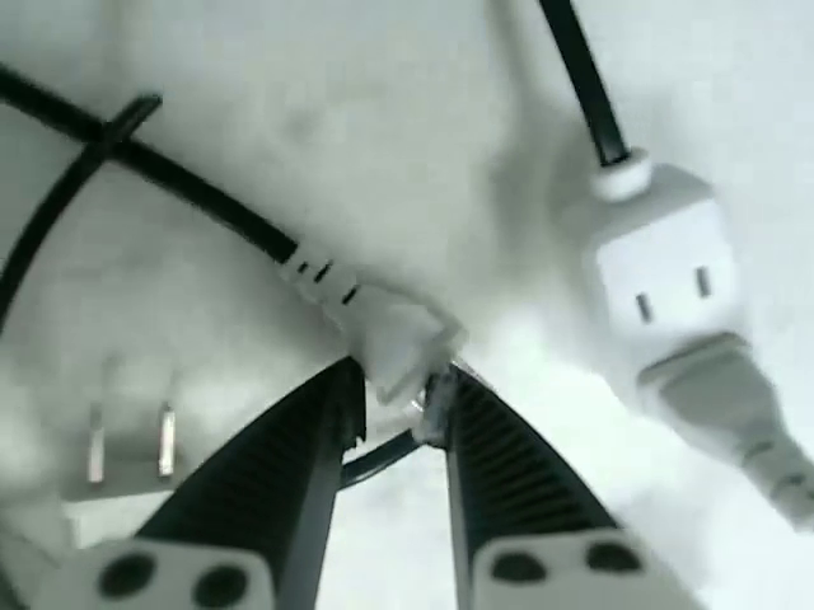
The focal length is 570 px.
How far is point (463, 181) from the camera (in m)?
0.125
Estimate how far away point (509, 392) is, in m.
0.143
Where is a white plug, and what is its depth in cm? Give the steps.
Pixel: (400, 337)
Endpoints: (298, 248), (431, 373)
Apparent span = √((431 − 298)² + (373 − 248)²) = 183 px
Actual span ≈ 4.0 cm
Depth = focal length × actual span / apparent span = 570 × 4.0 / 183 = 12.5 cm
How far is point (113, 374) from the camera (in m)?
0.121
